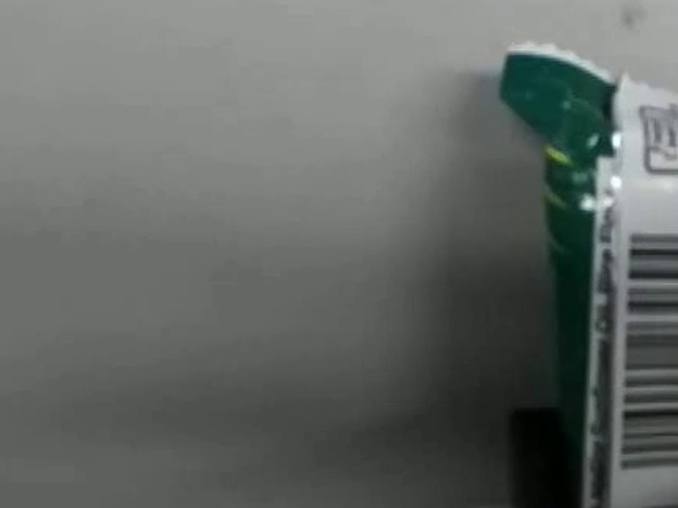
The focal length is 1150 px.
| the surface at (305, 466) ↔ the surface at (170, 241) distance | 4.2 cm |
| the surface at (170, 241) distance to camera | 18.6 cm |
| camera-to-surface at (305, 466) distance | 18.9 cm |
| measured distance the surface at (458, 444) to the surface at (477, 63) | 6.1 cm |
